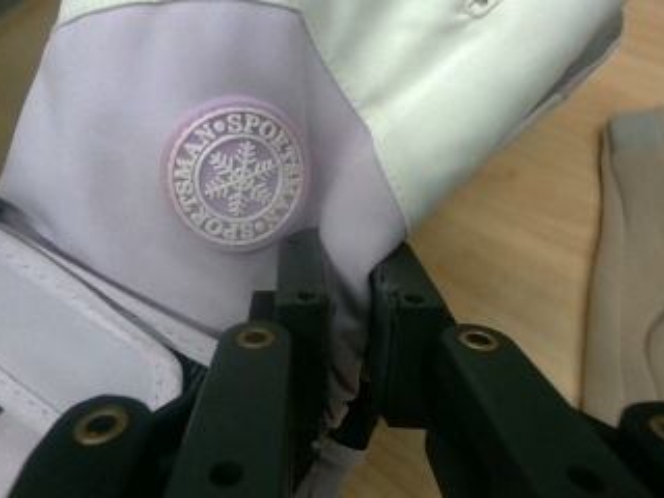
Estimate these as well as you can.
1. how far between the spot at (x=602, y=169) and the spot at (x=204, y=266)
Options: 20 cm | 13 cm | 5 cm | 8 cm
20 cm
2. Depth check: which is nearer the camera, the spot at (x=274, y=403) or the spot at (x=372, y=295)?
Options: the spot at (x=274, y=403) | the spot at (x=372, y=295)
the spot at (x=274, y=403)
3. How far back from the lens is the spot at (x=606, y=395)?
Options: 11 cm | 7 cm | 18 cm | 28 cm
18 cm
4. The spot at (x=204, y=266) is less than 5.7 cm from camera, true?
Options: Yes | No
No
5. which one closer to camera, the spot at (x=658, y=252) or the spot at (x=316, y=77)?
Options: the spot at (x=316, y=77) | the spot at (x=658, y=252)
the spot at (x=316, y=77)
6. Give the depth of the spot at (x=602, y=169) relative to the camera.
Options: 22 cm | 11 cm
22 cm
